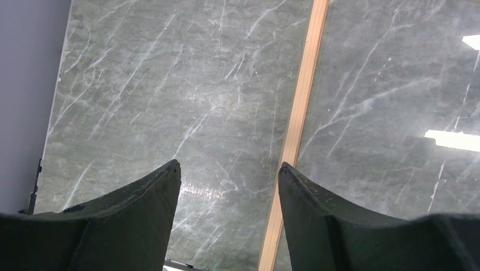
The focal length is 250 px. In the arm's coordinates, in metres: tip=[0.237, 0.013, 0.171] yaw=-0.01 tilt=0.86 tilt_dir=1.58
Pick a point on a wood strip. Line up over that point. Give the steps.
Wood strip: pixel (290, 146)
Spot straight below the gripper: (237, 147)
Error right in the image ≈ 0.064 m
Error up in the image ≈ 0.005 m
Image right, in the arm's axes = (cos(yaw), sin(yaw)) = (cos(-0.01), sin(-0.01)) = (1.000, -0.010)
Image up, in the arm's axes = (-sin(yaw), cos(yaw)) = (0.010, 1.000)
Move = error right × image right + error up × image up = 0.064 × (1.000, -0.010) + 0.005 × (0.010, 1.000) = (0.064, 0.004) m
New position = tip + move = (0.237, 0.013) + (0.064, 0.004) = (0.301, 0.017) m
Distance to move = √(0.064² + 0.004²) = 0.064 m
Lined up already (within 0.02 m)? 0.064 ≥ 0.02, so no
